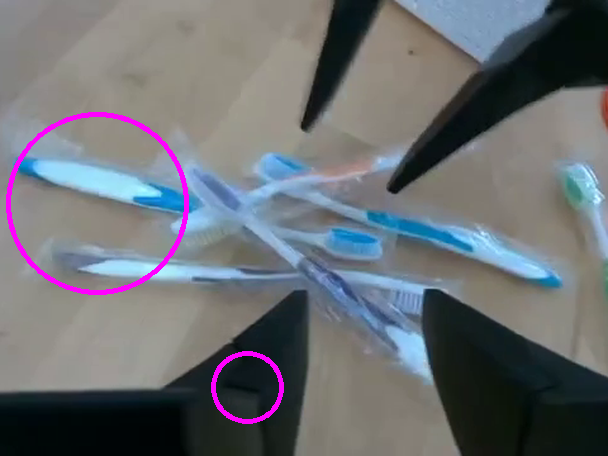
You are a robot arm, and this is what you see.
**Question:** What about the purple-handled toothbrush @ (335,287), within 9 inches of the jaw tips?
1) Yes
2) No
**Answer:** 1) Yes

